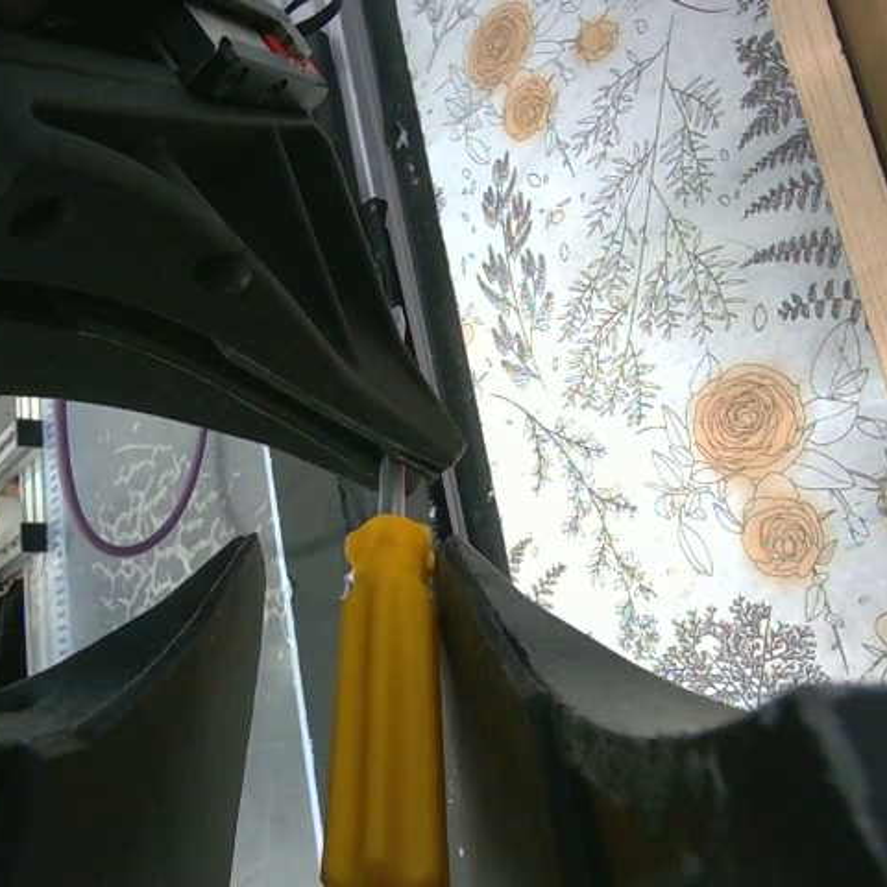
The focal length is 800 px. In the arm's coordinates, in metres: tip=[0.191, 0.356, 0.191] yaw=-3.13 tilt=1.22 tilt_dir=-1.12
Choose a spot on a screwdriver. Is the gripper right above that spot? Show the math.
Screwdriver: at (385, 849)
Spot straight below the gripper: (773, 553)
Gap right in the image: about 0.037 m, after correcting for the viewing angle (in raw pixels, the point is left of the landing spot)
Gap up in the image: about -0.039 m
Image right, in the arm's axes = (cos(yaw), sin(yaw)) = (cos(-3.13), sin(-3.13)) = (-1.000, -0.012)
Image up, in the arm's axes = (-sin(yaw), cos(yaw)) = (0.012, -1.000)
Move = gap right * image right + gap up * image up = 0.037 * (-1.000, -0.012) + (-0.039) * (0.012, -1.000) = (-0.037, 0.039) m
Target = tip + move = (0.191, 0.356) + (-0.037, 0.039) = (0.154, 0.395) m
Length of the move = sqrt((-0.037)^2 + 0.039^2) = 0.054 m
Lined up (within 0.02 m)? 0.054 >= 0.02, so no
